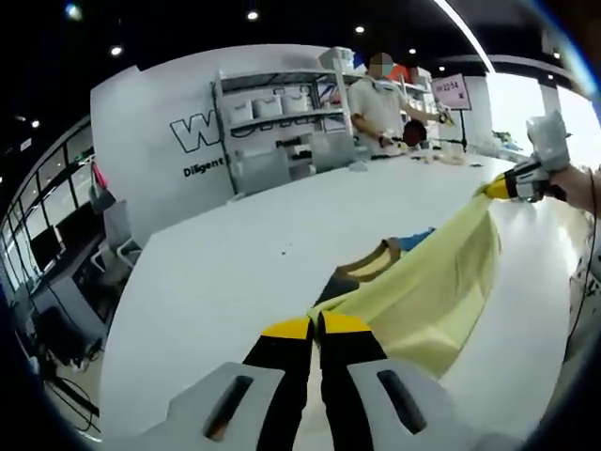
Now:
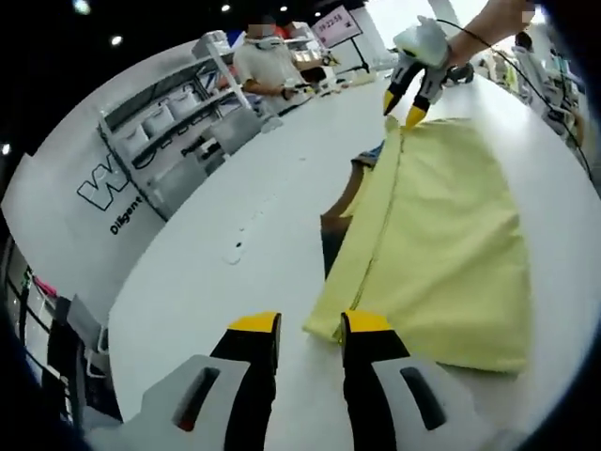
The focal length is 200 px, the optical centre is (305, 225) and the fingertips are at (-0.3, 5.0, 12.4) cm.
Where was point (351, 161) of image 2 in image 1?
[383, 240]
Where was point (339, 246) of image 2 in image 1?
[338, 294]
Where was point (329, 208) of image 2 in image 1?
[346, 264]
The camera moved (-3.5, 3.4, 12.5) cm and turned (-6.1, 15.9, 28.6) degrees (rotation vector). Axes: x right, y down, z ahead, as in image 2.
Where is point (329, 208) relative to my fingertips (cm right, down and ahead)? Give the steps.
Match in image 1: (346, 264)
Lens distortion: too large to triangulate
Estimated depth ≈ 25.6 cm
Right of the camera = (x − centre x) × depth ÷ focal length = (329 − 305) × 25.6 ÷ 200 = 3.1 cm
Down from the camera = (y − centre y) × depth ÷ focal length = (208 − 225) × 25.6 ÷ 200 = -2.2 cm
From the fingertips = (right, down, depth) − fingertips = (3.1, -2.2, 25.6) − (-0.3, 5.0, 12.4) = (3.4, -7.2, 13.2) cm
Would the fingertips close on that exact spot? no
